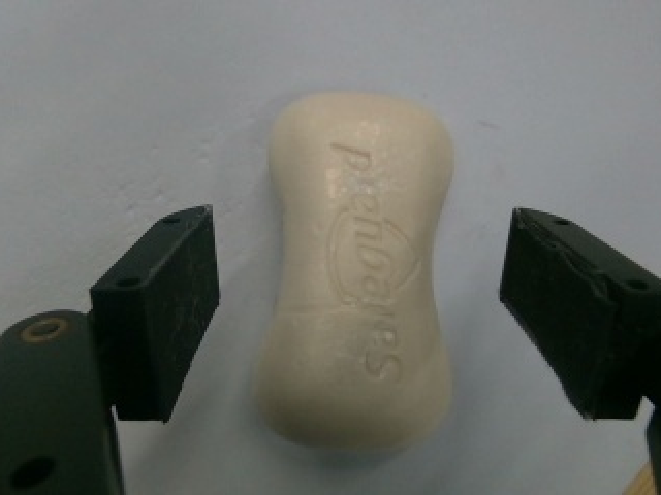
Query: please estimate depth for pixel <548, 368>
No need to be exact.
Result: From where the picture was taken, pixel <548, 368> is about 0.14m away.
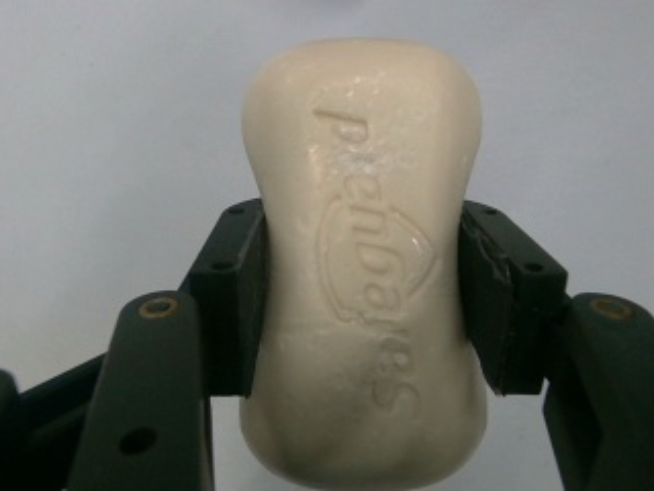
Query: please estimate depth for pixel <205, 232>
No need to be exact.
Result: From where the picture was taken, pixel <205, 232> is about 0.20m away.
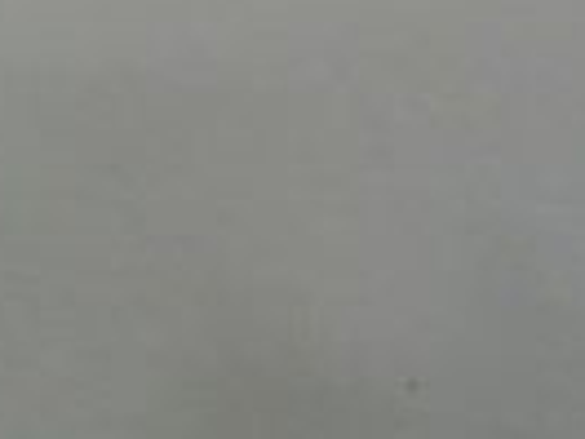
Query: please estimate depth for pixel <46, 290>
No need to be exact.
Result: From where the picture was taken, pixel <46, 290> is about 0.16m away.
